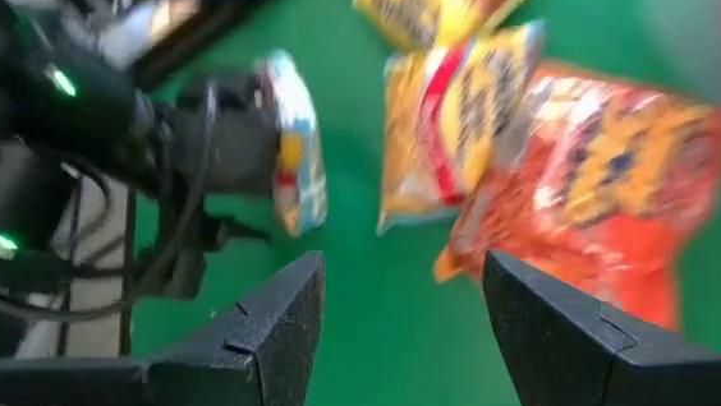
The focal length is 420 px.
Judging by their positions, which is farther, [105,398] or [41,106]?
[41,106]

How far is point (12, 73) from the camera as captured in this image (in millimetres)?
193

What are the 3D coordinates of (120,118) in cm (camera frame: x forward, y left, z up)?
(24.0, 13.6, 4.8)

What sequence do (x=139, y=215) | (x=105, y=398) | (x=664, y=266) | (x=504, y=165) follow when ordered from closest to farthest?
1. (x=105, y=398)
2. (x=664, y=266)
3. (x=504, y=165)
4. (x=139, y=215)

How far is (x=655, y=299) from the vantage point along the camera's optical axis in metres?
0.194

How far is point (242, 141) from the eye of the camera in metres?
0.276

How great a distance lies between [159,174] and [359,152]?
166 millimetres

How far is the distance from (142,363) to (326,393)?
29.4 cm

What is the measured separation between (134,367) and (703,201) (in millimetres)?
250

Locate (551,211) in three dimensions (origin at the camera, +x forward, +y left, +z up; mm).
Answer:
(230, -107, -5)

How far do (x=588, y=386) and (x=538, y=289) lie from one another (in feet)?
0.066

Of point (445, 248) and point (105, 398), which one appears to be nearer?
point (105, 398)

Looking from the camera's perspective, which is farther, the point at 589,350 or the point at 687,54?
the point at 687,54

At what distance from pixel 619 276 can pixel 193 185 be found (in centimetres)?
25.4

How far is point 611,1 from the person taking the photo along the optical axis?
0.299 m

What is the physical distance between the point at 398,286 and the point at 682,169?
7.32 inches

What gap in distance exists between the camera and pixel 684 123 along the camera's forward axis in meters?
0.207

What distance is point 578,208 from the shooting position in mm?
223

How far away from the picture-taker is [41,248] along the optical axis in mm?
212

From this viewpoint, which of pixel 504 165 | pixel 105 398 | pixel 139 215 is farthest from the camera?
pixel 139 215

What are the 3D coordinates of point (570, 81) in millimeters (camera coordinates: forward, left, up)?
(242, -125, 72)

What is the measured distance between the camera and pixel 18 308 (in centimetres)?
21.6

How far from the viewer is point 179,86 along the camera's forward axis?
575mm
